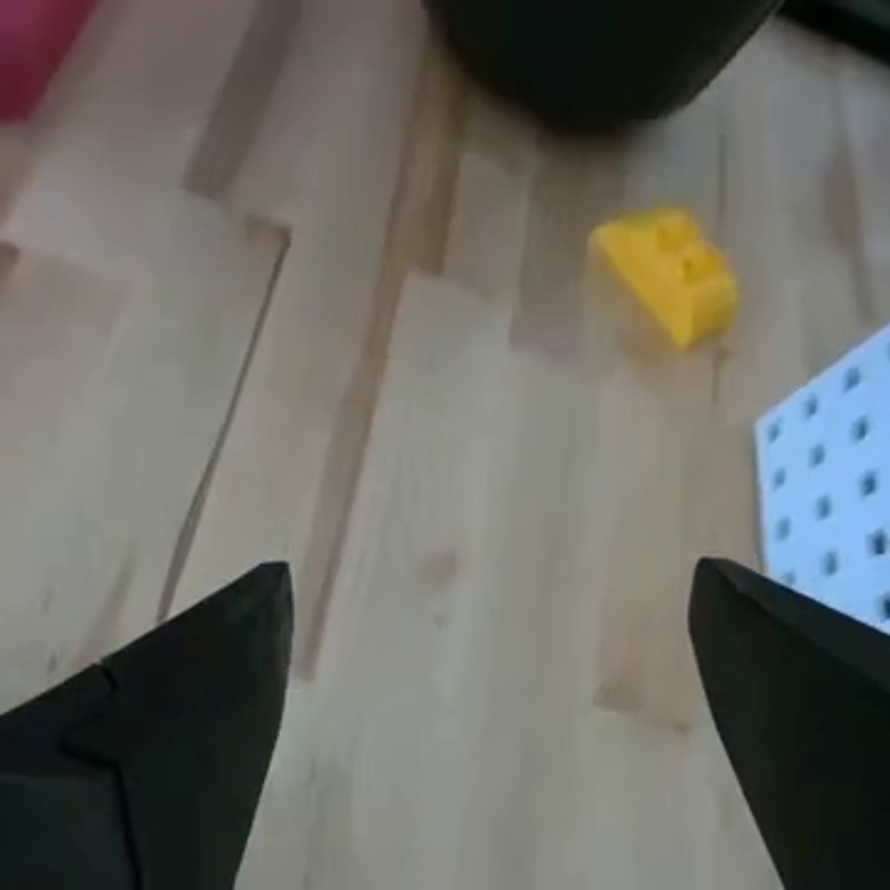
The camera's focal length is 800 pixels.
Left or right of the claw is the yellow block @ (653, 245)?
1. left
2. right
2.

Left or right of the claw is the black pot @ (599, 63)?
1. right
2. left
1.

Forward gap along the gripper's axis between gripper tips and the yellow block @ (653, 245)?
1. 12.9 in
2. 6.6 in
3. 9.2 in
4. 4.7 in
3.

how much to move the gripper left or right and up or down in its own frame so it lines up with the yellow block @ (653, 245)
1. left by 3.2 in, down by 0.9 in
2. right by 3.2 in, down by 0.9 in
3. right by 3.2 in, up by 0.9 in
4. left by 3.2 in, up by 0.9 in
3.

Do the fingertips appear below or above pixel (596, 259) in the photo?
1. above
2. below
2.

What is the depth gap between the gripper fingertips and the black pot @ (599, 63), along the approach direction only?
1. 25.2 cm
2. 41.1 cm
1.

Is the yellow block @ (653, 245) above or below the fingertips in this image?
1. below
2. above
2.

